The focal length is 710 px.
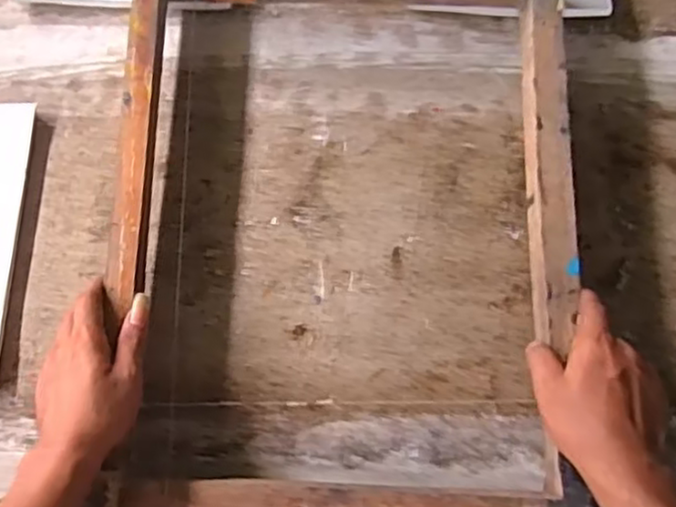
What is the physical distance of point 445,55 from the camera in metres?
0.695

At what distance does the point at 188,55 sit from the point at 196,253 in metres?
0.199

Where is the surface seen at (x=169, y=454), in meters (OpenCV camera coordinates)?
(-0.142, 0.169, 0.592)

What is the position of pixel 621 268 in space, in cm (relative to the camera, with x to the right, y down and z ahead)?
(25.3, 1.3, 66.1)

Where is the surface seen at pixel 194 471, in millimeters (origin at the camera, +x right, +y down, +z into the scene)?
(-123, 186, 603)

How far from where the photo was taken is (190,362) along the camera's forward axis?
63.0cm

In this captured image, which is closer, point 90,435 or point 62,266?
point 90,435

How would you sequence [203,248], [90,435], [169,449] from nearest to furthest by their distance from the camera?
1. [90,435]
2. [169,449]
3. [203,248]

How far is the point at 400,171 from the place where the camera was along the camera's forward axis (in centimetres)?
67.3

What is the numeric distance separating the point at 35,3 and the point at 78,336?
0.366 m

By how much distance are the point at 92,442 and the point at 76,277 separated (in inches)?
7.18

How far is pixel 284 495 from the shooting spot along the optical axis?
558mm

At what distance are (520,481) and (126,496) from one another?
1.064 ft

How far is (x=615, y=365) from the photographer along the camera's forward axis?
533 mm

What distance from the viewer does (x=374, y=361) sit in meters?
0.632

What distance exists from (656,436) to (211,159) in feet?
1.431

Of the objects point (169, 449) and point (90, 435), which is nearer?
point (90, 435)

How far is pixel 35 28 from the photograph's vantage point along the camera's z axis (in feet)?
2.256

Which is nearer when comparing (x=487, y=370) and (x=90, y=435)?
(x=90, y=435)

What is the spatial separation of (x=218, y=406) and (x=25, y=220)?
0.248m

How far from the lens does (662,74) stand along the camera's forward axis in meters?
0.700

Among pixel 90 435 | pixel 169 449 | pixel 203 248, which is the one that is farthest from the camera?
pixel 203 248

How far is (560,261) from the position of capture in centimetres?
60.7
